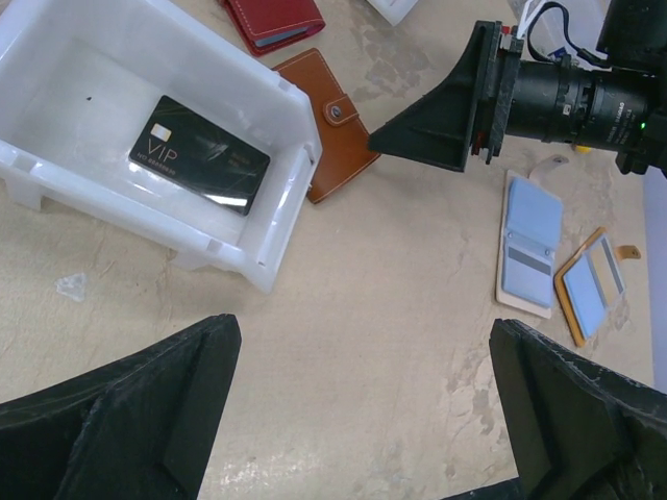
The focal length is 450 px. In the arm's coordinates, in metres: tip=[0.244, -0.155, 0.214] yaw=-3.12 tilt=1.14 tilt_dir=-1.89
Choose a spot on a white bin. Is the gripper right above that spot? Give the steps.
White bin: at (75, 65)
Where the gripper would land: (199, 331)
Error right in the image ≈ -0.092 m
Error up in the image ≈ 0.163 m
Image right, in the arm's axes = (cos(yaw), sin(yaw)) = (cos(-3.12), sin(-3.12)) = (-1.000, -0.022)
Image up, in the arm's axes = (-sin(yaw), cos(yaw)) = (0.022, -1.000)
Move = error right × image right + error up × image up = -0.092 × (-1.000, -0.022) + 0.163 × (0.022, -1.000) = (0.096, -0.161) m
Goal = tip + move = (0.244, -0.155) + (0.096, -0.161) = (0.340, -0.316) m
Distance to move = √(0.096² + (-0.161)²) = 0.187 m
Lined up (within 0.02 m)? 0.187 ≥ 0.02, so no
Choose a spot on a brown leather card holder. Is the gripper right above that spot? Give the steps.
Brown leather card holder: at (348, 156)
Where the gripper would land: (199, 331)
Error right in the image ≈ 0.100 m
Error up in the image ≈ 0.146 m
Image right, in the arm's axes = (cos(yaw), sin(yaw)) = (cos(-3.12), sin(-3.12)) = (-1.000, -0.022)
Image up, in the arm's axes = (-sin(yaw), cos(yaw)) = (0.022, -1.000)
Move = error right × image right + error up × image up = 0.100 × (-1.000, -0.022) + 0.146 × (0.022, -1.000) = (-0.097, -0.148) m
Goal = tip + move = (0.244, -0.155) + (-0.097, -0.148) = (0.147, -0.303) m
Distance to move = √((-0.097)² + (-0.148)²) = 0.177 m
Lined up (within 0.02 m)? 0.177 ≥ 0.02, so no
